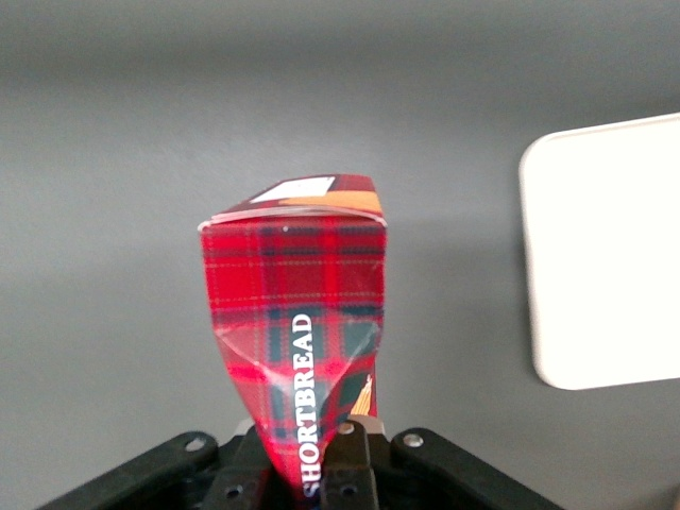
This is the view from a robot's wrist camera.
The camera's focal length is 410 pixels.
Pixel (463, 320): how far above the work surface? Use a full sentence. Pixel (463, 320) is 0.0cm above the work surface.
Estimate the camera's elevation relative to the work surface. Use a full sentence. The lens's height over the work surface is 42.7cm.
